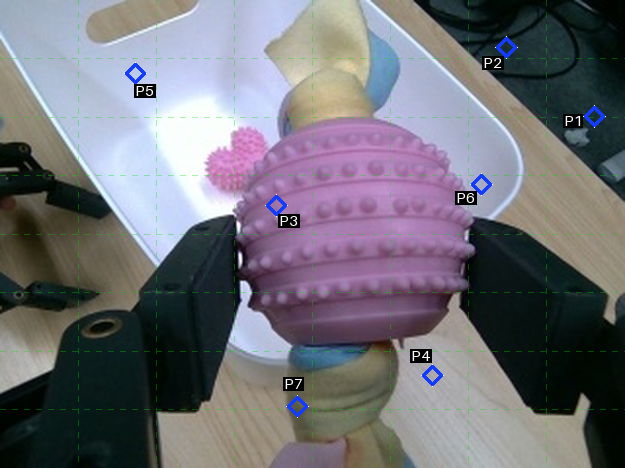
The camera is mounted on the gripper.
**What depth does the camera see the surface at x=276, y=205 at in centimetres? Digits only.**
9.1

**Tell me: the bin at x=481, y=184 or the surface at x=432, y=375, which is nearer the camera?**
bin at x=481, y=184

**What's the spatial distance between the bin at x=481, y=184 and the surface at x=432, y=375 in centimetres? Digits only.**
14.8

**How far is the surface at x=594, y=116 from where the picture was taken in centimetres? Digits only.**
137.1

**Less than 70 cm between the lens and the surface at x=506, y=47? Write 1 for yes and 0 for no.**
0

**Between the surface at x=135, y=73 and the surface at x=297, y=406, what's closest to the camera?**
surface at x=297, y=406

